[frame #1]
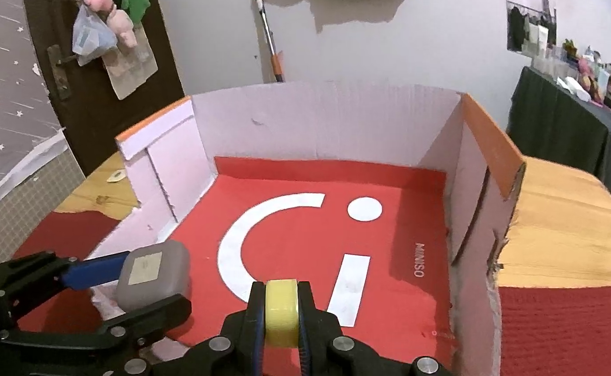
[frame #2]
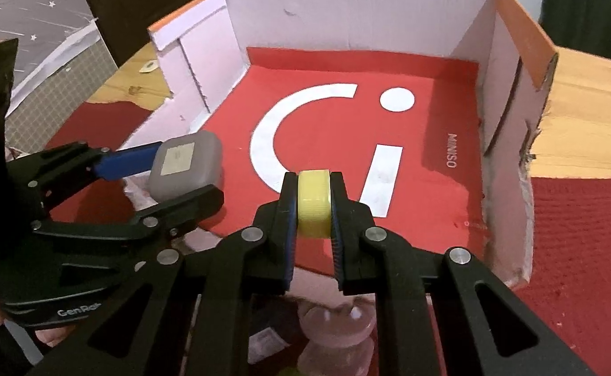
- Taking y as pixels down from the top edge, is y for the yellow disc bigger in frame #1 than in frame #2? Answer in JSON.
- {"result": "yes"}
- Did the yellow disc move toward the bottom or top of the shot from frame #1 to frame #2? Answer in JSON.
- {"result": "top"}
